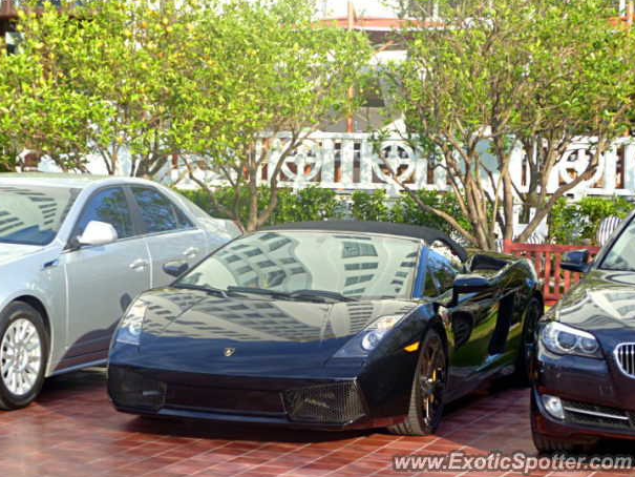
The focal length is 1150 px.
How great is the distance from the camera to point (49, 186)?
29.5 ft

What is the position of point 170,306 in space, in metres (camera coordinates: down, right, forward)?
(0.43, -0.94, 7.30)

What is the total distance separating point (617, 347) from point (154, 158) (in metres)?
11.4

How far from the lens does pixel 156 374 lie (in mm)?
6686

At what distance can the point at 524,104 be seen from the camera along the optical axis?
50.5ft

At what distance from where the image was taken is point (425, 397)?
23.2 feet

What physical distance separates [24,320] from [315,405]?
2.38 metres

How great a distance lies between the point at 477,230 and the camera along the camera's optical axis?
16436 mm

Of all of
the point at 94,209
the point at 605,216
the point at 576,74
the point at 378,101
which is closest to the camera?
the point at 94,209

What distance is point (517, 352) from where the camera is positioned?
9.05 m

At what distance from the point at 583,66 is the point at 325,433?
9.26m

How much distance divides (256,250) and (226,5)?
9.25m

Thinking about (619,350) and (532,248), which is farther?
(532,248)

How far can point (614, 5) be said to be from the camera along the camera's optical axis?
1595 cm

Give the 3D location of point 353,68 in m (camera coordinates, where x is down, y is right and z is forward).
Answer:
(-2.56, 0.54, 17.32)

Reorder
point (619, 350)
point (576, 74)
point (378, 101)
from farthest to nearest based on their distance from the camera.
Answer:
point (378, 101)
point (576, 74)
point (619, 350)

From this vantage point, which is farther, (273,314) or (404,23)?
(404,23)

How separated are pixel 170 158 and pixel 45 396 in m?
11.6

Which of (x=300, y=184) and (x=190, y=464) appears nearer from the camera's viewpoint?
(x=190, y=464)

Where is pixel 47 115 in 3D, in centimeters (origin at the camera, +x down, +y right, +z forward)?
(-168, -369, 1564)

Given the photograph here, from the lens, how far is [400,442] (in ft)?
22.8

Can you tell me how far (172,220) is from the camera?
389 inches

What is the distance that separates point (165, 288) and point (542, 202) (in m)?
10.2
